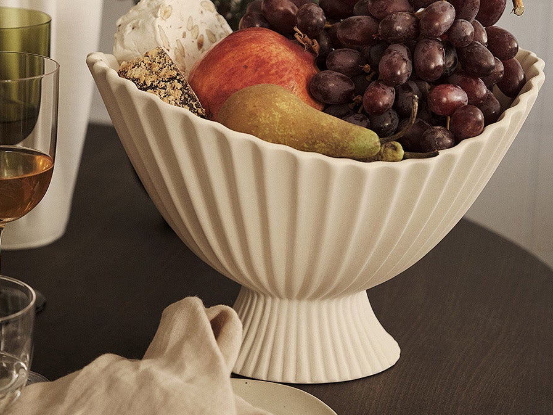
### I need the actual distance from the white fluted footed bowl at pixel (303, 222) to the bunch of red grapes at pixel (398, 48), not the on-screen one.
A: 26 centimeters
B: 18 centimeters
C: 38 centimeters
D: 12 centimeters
D: 12 centimeters

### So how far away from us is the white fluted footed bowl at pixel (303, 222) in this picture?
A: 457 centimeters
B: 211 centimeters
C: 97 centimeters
C: 97 centimeters

